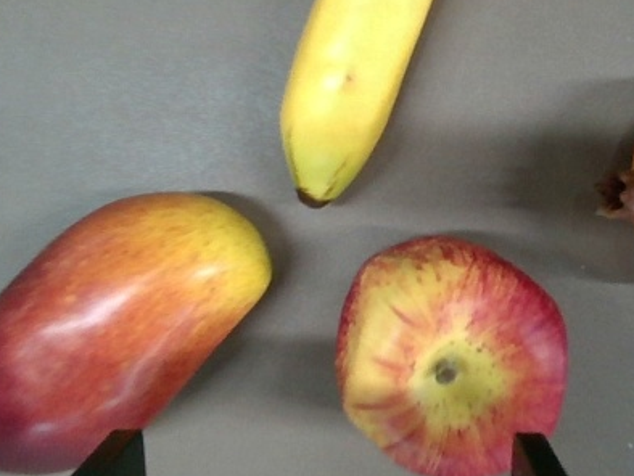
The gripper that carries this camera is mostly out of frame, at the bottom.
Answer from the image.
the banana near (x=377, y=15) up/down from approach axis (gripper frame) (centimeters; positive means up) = 13
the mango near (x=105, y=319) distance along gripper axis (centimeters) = 2
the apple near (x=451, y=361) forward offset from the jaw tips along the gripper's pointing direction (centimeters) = 1
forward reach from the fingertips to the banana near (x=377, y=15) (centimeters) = 4
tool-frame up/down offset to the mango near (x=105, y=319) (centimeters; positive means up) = 3
